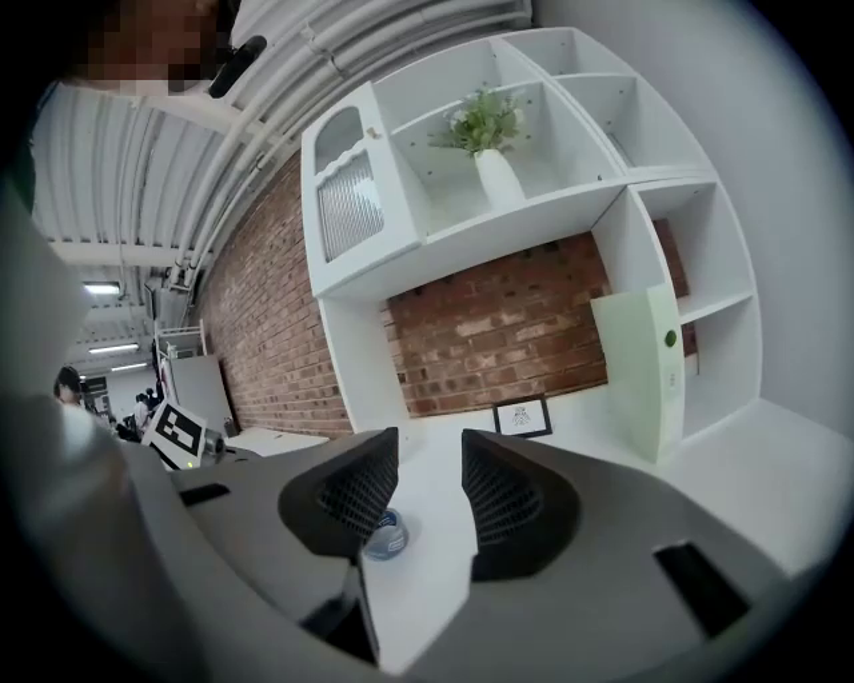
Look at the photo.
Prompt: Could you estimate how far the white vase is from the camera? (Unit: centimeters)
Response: It's about 34.9 centimetres away.

